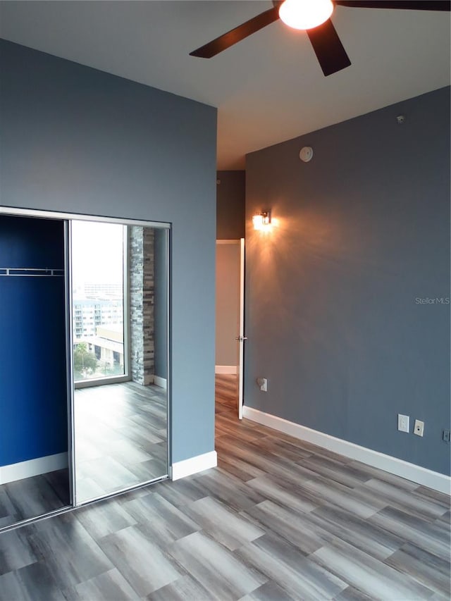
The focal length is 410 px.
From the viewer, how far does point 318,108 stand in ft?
11.1

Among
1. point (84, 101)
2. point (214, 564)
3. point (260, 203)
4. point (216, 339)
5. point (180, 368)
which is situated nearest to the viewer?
point (214, 564)

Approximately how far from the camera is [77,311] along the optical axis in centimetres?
284

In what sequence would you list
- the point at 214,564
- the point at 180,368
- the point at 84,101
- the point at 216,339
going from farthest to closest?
the point at 216,339
the point at 180,368
the point at 84,101
the point at 214,564

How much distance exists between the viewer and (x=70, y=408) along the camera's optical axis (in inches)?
112

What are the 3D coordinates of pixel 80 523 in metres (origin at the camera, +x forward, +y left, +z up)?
(2.66, 0.93, -1.43)

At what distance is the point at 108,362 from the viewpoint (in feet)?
9.95

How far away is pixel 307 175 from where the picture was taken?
4.02m

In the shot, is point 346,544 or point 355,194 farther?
point 355,194

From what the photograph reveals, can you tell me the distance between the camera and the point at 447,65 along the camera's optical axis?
2682mm

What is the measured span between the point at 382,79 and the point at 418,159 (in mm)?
664

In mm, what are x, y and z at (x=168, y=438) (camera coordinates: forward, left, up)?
(3262, 446, -1087)

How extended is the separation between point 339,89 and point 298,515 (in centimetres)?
303

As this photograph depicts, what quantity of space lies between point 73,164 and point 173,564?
8.16 feet

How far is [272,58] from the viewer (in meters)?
2.62

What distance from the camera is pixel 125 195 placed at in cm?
296

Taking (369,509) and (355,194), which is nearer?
(369,509)

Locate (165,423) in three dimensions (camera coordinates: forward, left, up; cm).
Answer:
(328, 48, -97)

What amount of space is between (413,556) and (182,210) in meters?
2.75

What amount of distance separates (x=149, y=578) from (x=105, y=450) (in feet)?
3.77

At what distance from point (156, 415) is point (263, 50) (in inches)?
105

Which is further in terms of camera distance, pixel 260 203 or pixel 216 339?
pixel 216 339

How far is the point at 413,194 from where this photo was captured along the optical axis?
3225mm
